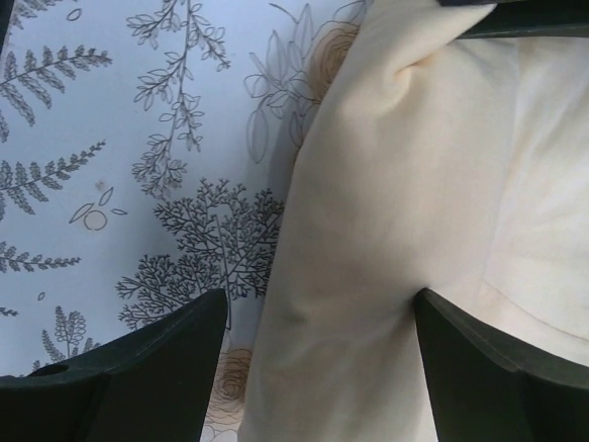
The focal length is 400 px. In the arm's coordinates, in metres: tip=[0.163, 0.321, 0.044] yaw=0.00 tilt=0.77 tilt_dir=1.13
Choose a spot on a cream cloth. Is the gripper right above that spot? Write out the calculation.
Cream cloth: pixel (431, 131)
Spot straight below the gripper: (319, 298)
Gap right in the picture: about 0.038 m
Gap up in the picture: about 0.060 m
Picture right, in the arm's axes = (cos(yaw), sin(yaw)) = (cos(0.00), sin(0.00)) = (1.000, 0.000)
Picture up, in the arm's axes = (-sin(yaw), cos(yaw)) = (0.000, 1.000)
Move = gap right * picture right + gap up * picture up = 0.038 * (1.000, 0.000) + 0.060 * (0.000, 1.000) = (0.038, 0.060) m
New position = tip + move = (0.163, 0.321) + (0.038, 0.060) = (0.201, 0.381) m
Distance to move = sqrt(0.038^2 + 0.060^2) = 0.071 m
Lined up (within 0.02 m)? 0.071 >= 0.02, so no
